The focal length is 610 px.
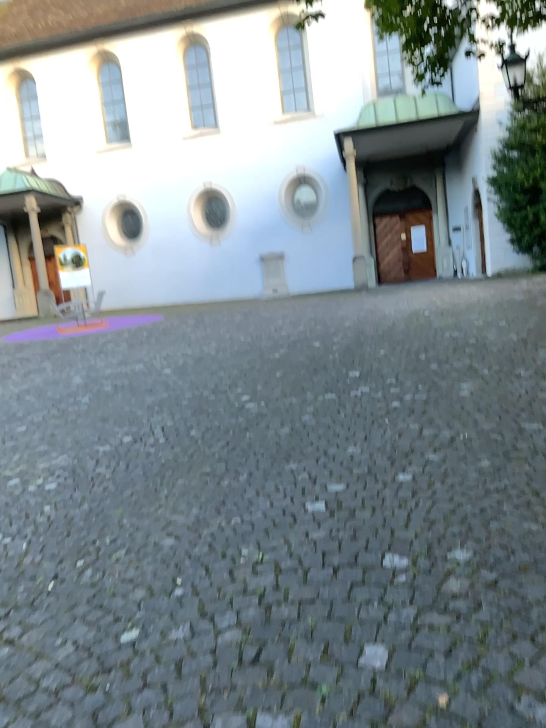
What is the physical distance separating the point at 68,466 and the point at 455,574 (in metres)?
2.98

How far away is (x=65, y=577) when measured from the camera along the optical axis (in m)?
2.74

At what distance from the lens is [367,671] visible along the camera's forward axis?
73.5 inches

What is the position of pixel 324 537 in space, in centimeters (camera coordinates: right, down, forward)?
(24, 83, 279)

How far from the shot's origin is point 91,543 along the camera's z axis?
10.0ft

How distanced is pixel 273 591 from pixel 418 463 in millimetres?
1465

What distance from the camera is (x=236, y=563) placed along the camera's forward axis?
266cm

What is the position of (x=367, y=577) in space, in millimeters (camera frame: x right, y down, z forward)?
(374, 871, 2398)

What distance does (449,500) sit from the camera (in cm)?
297

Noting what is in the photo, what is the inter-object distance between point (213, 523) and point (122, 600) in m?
0.72

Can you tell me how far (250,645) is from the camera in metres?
2.07

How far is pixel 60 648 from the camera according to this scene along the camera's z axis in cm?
220

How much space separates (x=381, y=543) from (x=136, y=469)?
2041 millimetres

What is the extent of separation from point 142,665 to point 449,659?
100 cm

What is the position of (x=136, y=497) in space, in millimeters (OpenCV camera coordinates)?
(-800, 838, 3605)

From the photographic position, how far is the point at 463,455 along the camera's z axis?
140 inches

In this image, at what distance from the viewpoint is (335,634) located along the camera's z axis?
2.07 meters
